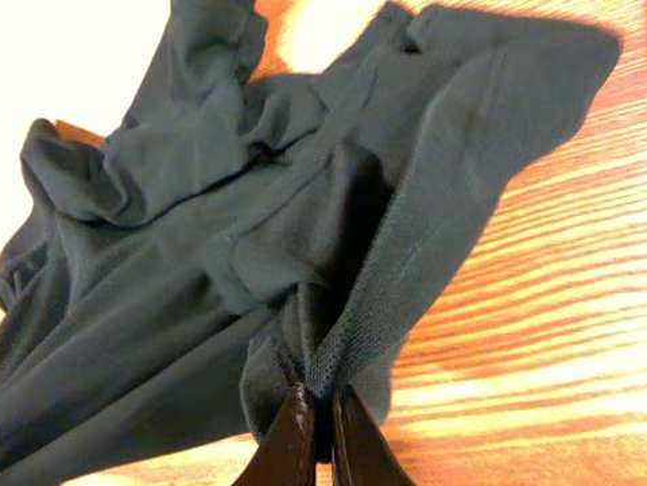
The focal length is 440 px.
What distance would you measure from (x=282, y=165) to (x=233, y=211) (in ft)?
0.17

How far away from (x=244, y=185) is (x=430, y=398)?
19.7cm

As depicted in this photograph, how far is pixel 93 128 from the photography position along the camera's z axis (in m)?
0.39

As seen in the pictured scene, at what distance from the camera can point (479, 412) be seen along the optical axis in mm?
275

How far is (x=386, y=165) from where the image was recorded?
27.3 centimetres

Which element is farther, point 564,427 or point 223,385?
point 223,385

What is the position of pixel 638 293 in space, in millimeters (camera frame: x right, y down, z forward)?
(173, 28, 235)

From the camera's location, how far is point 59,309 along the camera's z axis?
0.38 m

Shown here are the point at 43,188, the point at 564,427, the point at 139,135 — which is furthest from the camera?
the point at 43,188

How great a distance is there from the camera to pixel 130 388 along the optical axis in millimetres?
328

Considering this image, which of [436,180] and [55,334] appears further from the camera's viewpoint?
[55,334]

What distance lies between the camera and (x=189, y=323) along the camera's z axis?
12.79 inches

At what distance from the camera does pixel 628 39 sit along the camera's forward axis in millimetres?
227

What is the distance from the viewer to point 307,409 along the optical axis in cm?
7.7

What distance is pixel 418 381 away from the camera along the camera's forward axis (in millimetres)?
290

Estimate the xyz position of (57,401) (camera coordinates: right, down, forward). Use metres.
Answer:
(-0.198, 0.118, 0.327)

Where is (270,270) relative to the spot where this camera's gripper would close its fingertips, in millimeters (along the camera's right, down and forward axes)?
(-36, -17, 188)

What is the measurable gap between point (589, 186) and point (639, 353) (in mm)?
96

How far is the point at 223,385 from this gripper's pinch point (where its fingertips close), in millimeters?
239

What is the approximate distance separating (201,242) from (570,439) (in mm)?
277

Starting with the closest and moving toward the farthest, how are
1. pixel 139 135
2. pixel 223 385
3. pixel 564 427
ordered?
pixel 564 427 → pixel 223 385 → pixel 139 135

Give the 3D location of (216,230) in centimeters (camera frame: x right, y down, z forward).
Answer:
(-8.0, -1.0, 32.9)

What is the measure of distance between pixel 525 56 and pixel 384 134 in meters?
0.09

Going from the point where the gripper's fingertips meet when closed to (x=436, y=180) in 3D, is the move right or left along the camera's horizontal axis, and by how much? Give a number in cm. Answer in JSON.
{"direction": "right", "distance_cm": 5.4}

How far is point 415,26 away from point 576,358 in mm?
220

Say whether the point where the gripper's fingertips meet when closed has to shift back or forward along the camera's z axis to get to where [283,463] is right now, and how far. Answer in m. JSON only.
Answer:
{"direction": "back", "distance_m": 0.035}
